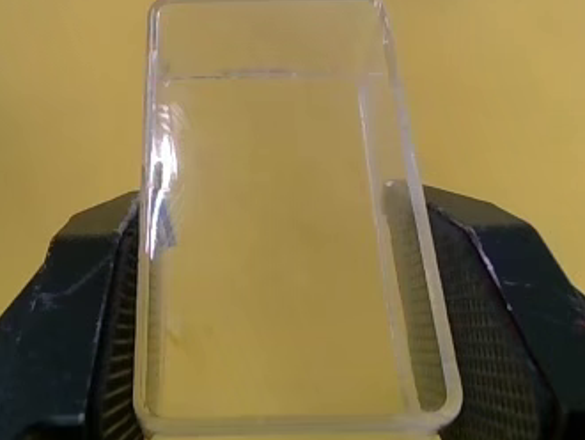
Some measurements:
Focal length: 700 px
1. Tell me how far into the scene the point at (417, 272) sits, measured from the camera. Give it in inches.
3.3 inches
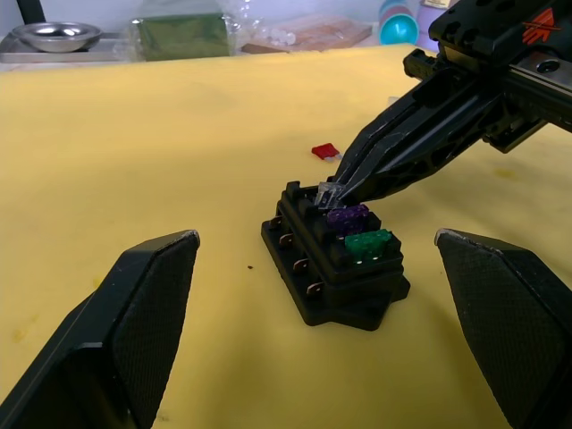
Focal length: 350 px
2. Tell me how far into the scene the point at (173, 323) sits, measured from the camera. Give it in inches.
3.2 inches
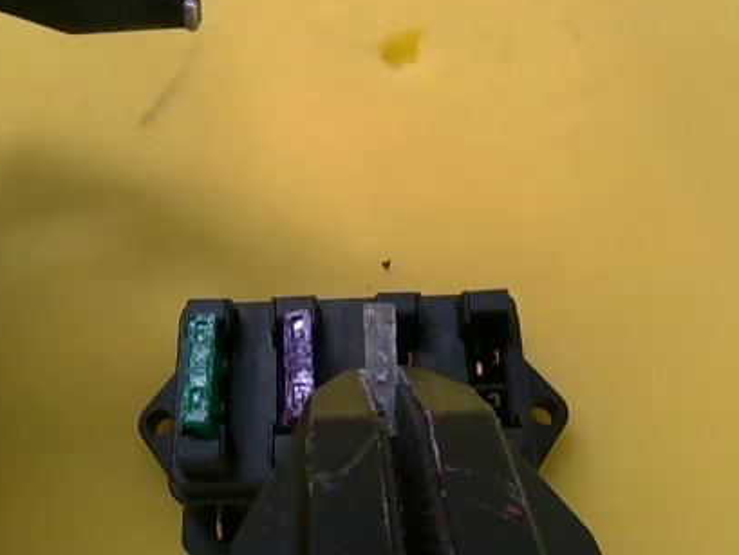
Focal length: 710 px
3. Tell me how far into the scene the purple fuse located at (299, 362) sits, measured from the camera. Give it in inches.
5.0 inches
